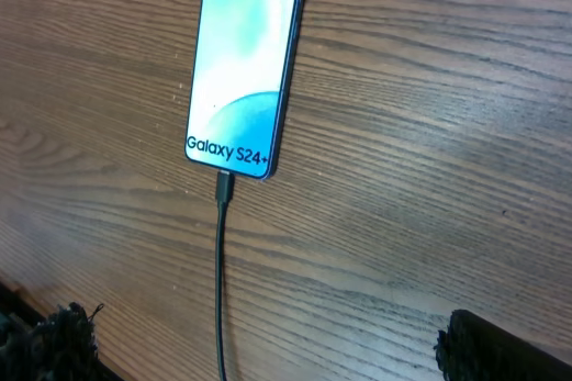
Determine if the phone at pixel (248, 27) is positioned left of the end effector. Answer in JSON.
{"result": true}
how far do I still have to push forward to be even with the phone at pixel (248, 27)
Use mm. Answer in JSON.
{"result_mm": 180}
